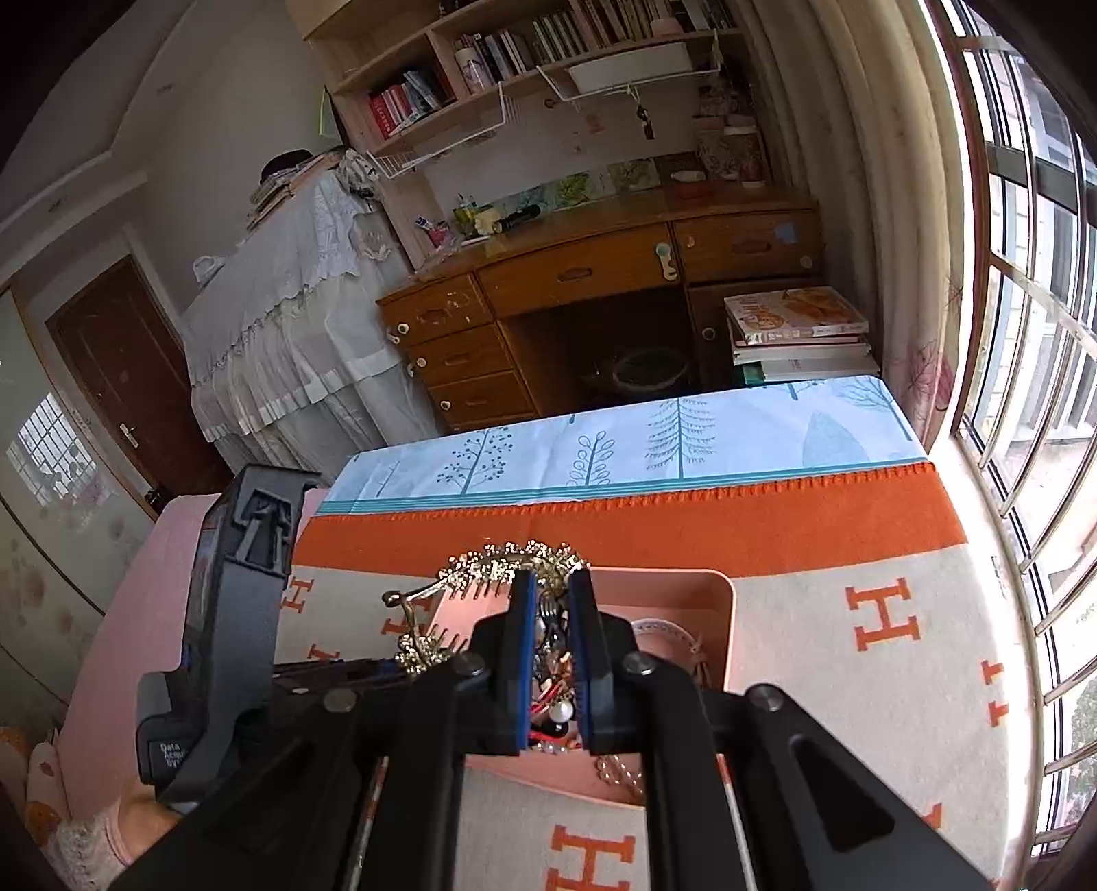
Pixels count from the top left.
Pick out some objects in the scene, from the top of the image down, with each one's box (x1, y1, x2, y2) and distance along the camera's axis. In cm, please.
white lace cover: [183, 171, 409, 385]; 104.4 cm
wooden desk: [379, 184, 823, 432]; 108.9 cm
stacked book: [724, 286, 880, 385]; 57.3 cm
pink plastic tray: [434, 567, 735, 805]; 22.5 cm

